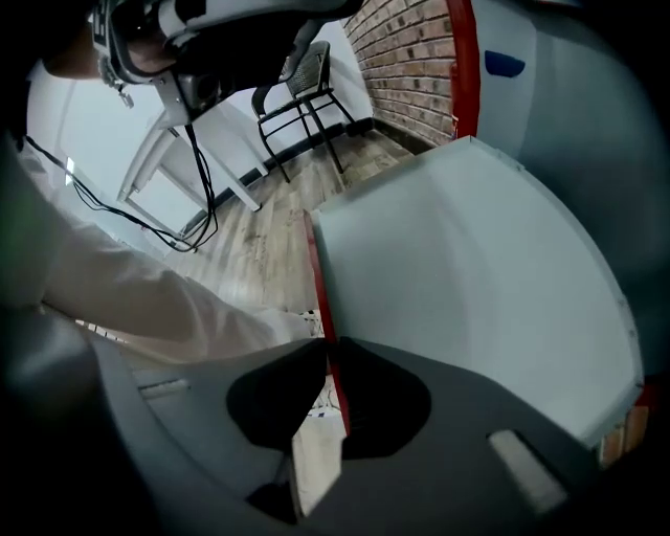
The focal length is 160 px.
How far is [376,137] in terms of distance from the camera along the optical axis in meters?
0.844

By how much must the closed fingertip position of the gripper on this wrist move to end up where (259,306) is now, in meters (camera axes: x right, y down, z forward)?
(-0.280, 0.111, 0.438)

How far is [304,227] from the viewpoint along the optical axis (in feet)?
2.147

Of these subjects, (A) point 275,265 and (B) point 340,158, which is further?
(B) point 340,158

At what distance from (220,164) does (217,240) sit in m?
0.542

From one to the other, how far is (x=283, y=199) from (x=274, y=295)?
0.582 meters

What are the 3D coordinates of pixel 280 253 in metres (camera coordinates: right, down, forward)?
(-0.233, -0.036, 0.634)

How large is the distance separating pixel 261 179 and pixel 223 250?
0.733 meters

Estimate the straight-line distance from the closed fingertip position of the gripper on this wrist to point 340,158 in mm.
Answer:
1003

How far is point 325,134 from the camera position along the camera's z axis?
1.949 ft

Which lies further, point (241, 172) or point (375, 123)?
point (241, 172)

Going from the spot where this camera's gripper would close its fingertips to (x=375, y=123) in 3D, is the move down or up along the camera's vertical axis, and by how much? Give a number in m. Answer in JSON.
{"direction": "up", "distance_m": 1.014}

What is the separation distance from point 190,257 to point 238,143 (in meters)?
1.032

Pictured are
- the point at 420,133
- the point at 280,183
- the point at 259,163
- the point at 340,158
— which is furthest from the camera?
the point at 259,163

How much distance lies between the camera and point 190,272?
95.2 centimetres

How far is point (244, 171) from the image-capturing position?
1146 mm

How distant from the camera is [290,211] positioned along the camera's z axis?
75.2cm

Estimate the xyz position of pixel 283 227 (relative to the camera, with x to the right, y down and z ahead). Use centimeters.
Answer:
(-24.9, -16.4, 71.3)

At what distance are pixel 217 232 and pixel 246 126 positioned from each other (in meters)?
0.834

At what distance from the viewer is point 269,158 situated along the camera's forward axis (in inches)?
44.01

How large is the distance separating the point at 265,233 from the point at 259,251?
0.351 feet

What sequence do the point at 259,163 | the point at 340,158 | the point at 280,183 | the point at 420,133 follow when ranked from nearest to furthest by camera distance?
1. the point at 420,133
2. the point at 340,158
3. the point at 280,183
4. the point at 259,163

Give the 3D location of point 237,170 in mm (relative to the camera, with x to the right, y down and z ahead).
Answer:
(-851, -796, 1115)

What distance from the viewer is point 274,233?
71.6 cm

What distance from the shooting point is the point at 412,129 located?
0.539 m

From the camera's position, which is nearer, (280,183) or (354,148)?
(354,148)

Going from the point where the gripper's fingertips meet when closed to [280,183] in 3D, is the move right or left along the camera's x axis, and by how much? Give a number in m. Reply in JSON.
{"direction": "left", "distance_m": 0.377}
